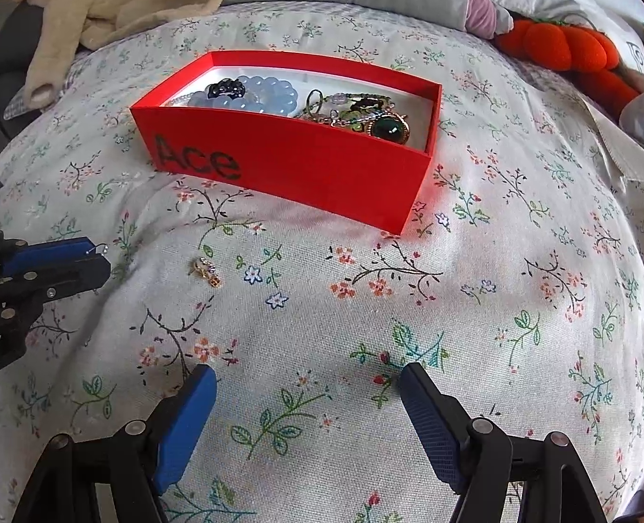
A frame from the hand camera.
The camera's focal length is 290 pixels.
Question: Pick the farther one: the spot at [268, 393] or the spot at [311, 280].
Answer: The spot at [311, 280].

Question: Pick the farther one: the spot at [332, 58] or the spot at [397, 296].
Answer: The spot at [332, 58].

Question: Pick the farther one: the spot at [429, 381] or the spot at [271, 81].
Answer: The spot at [271, 81].

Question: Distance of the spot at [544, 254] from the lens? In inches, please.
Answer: About 6.1 inches.

